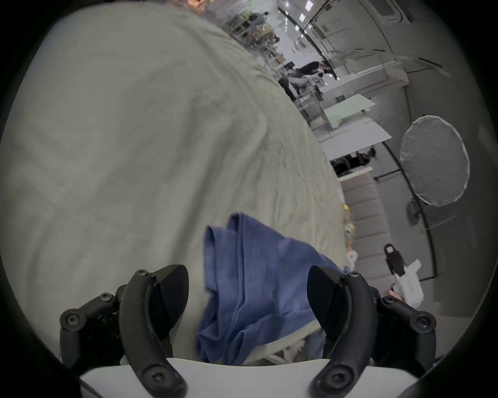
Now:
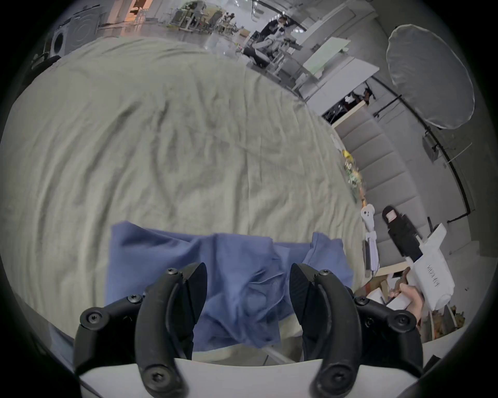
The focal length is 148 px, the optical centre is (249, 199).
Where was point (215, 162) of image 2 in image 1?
[305, 201]
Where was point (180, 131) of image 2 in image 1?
[291, 168]
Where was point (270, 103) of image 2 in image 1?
[314, 154]
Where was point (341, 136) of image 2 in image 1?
[344, 190]
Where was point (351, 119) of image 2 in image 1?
[355, 179]
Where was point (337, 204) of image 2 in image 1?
[338, 246]
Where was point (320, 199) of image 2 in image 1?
[333, 240]
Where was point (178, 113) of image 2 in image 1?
[286, 150]
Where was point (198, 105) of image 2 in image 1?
[292, 147]
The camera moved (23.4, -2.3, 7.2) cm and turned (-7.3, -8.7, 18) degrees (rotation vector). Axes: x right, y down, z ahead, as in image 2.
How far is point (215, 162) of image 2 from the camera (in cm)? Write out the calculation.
In image 1: (305, 201)
Lens distortion: small
Without the rotation = (305, 201) rotated by (7.3, 8.7, -18) degrees = (328, 159)
Parallax in x = 328 - 215 = 113 px
Pixels from centre = 328 - 249 = 79 px
Depth = (focal length * move right - pixels from centre * move ahead) / parallax = (148 * 23.4 - 79 * 7.2) / 113 = (3463.2 - 568.8) / 113 = 2894.4 / 113 = 25.6 cm
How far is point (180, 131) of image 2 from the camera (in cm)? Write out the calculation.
In image 1: (291, 168)
Lens distortion: too large to triangulate
Depth by eye ≈ 22.9 cm
